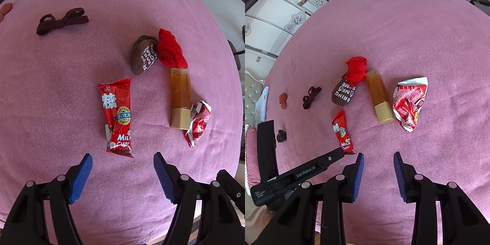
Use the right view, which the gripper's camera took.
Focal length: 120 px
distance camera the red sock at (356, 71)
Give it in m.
0.238 meters.
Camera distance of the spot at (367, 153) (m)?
0.251 meters.
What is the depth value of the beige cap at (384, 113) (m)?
0.212 meters.
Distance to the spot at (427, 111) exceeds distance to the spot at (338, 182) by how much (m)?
0.123 meters.
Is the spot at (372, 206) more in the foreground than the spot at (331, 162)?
No.
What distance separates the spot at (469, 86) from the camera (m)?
0.151 meters.
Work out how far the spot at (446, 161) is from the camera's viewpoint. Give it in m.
0.166 meters.
